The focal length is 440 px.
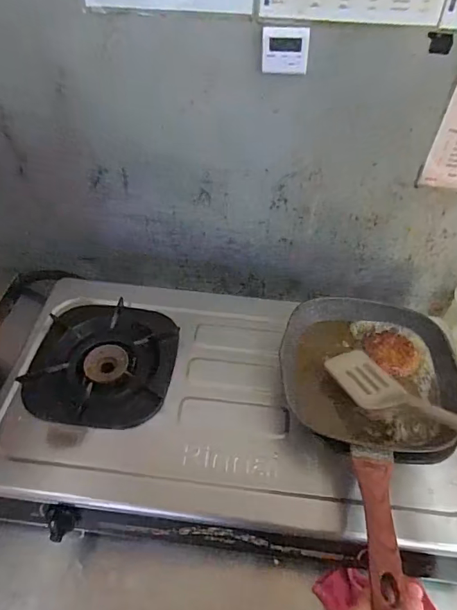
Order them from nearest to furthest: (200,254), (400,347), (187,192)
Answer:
(400,347) < (187,192) < (200,254)

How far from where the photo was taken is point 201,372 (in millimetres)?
677

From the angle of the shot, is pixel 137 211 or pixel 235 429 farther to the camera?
pixel 137 211

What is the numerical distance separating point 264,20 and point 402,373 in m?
0.51

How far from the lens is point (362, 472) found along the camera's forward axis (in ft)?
1.70

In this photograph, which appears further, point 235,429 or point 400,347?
point 400,347

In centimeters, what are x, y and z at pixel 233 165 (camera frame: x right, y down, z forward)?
(0.8, -21.8, 68.5)

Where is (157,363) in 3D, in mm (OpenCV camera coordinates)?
(-111, 92, 689)

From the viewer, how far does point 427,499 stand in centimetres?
57.2

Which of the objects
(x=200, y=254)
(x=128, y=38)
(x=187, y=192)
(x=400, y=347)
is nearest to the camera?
(x=128, y=38)

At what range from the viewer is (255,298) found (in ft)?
2.94

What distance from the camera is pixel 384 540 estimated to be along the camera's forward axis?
0.45m

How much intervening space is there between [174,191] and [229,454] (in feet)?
1.42

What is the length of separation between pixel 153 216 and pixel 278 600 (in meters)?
0.62

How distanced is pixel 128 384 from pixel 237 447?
0.627 ft

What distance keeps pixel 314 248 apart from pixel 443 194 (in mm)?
220

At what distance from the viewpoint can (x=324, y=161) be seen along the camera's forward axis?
0.66 metres

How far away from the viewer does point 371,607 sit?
41.6 cm

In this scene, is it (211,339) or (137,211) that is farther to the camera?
(137,211)

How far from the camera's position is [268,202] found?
2.389 feet

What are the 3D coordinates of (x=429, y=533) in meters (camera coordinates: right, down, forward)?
(0.259, 0.295, 0.566)

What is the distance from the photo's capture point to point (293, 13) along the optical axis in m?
0.53

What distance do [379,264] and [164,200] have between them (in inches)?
15.68
